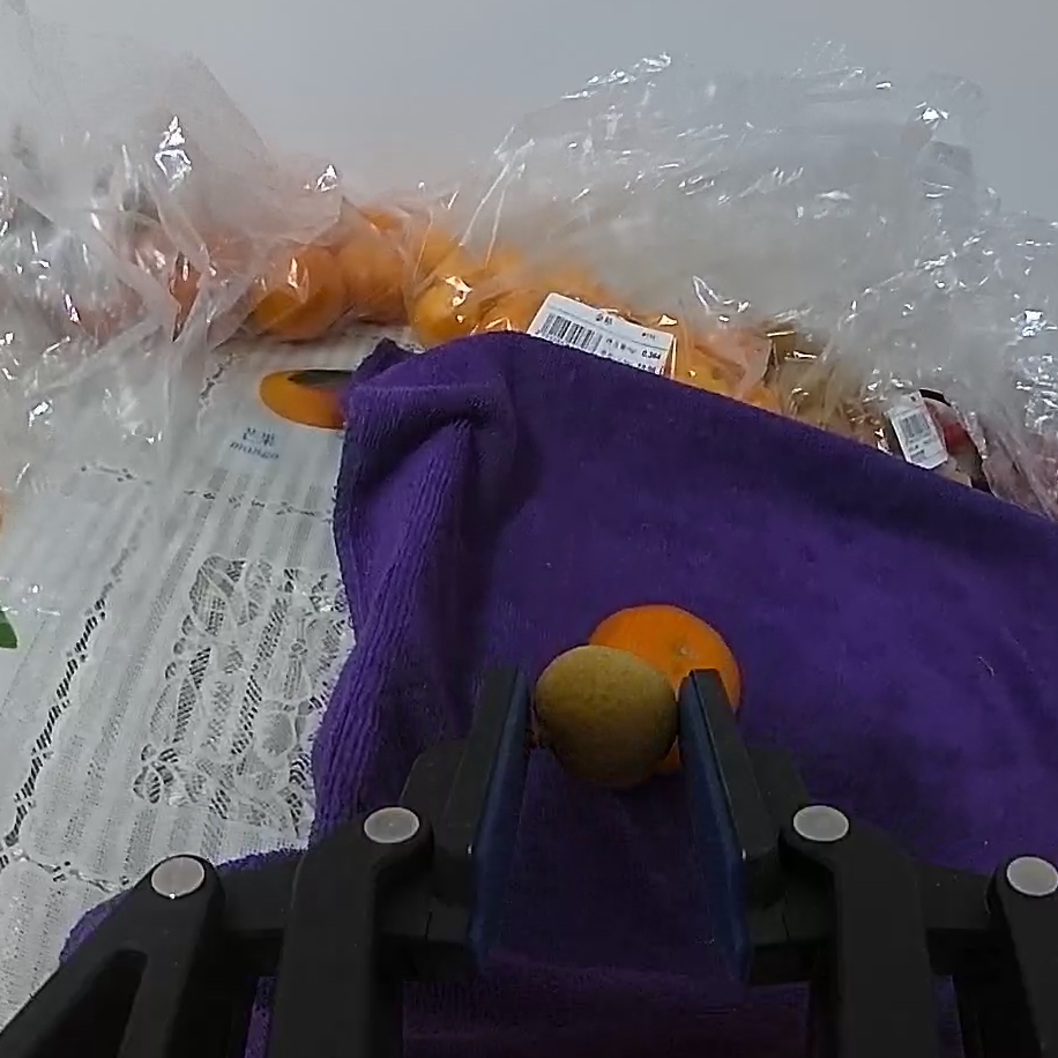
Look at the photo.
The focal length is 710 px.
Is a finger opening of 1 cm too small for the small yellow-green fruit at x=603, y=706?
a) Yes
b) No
a) Yes
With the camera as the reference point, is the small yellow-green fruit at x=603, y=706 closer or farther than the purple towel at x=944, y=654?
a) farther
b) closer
b) closer
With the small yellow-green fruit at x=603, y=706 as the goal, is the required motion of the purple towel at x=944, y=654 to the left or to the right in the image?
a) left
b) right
a) left
